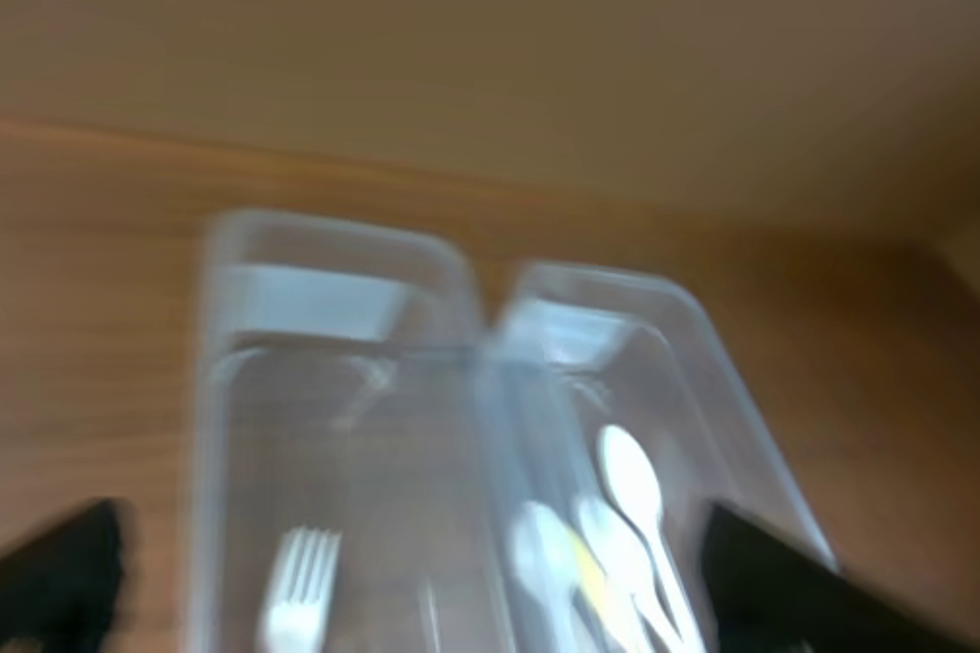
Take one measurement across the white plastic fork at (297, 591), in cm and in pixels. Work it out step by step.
Actual size ≈ 3.1 cm
Edge pixels: (267, 587), (330, 597)
Size in pixels = √((330 - 267)² + (597 - 587)²) = 64 px
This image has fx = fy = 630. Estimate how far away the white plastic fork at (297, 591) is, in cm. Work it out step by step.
Depth = focal length · actual size / size in pixels = 630 · 3.1 / 64 = 30.5 cm
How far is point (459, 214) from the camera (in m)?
0.527
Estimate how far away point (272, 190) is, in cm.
46.8
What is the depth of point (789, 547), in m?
0.075
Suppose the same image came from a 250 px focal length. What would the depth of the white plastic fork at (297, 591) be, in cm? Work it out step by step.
Depth = focal length · actual size / size in pixels = 250 · 3.1 / 64 = 12.1 cm
